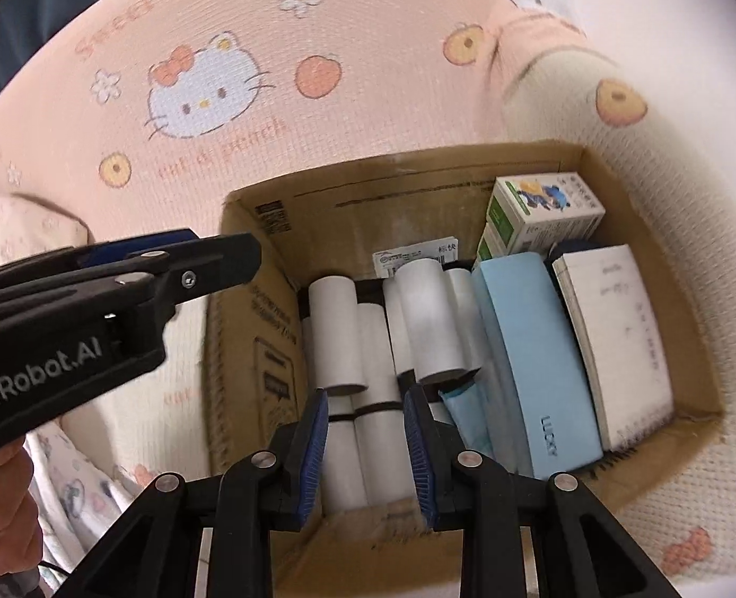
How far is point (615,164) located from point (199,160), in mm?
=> 556
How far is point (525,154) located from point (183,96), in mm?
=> 463
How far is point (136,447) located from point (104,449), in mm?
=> 74
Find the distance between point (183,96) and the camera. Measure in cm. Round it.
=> 36
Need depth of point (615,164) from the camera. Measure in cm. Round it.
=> 20
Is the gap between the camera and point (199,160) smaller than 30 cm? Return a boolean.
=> false
